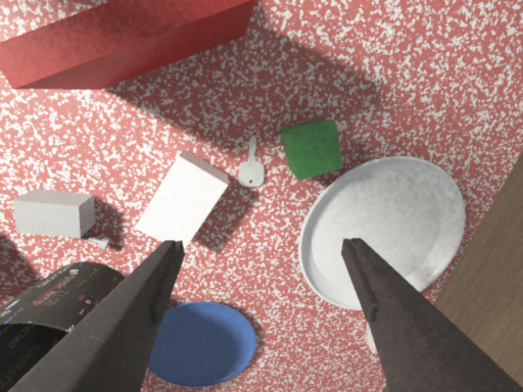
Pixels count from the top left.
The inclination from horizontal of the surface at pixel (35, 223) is 0°.
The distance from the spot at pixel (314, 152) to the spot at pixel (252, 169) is 2.7in.
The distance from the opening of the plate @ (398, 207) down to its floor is 0.5in.
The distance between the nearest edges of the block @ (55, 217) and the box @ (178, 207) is 1.9in.
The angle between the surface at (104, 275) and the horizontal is 79°.
